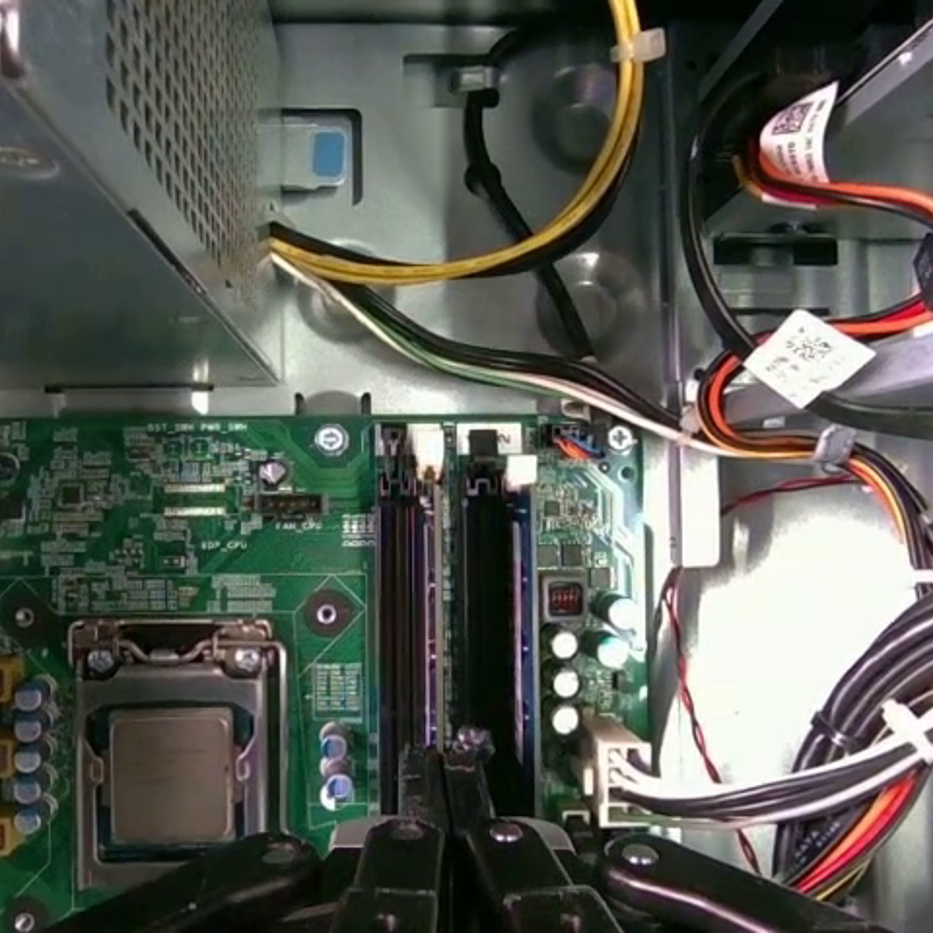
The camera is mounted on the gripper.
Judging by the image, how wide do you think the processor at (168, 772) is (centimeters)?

3.0 centimeters

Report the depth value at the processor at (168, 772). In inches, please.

7.3 inches

